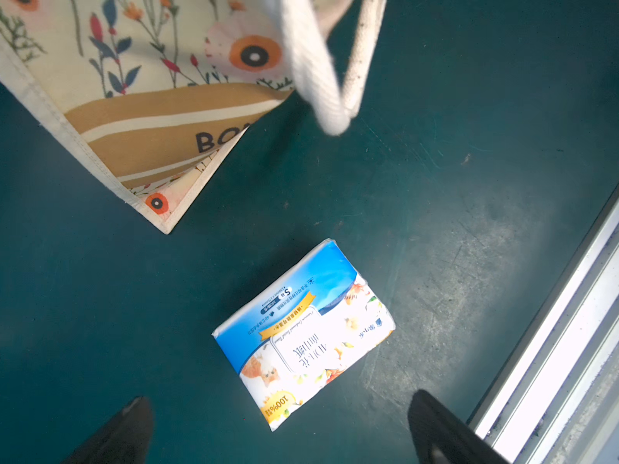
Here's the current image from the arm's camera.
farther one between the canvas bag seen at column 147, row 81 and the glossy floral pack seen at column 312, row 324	glossy floral pack
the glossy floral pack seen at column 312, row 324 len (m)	0.125
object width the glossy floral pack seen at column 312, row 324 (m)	0.087
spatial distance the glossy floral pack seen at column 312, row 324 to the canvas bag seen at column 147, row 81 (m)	0.186
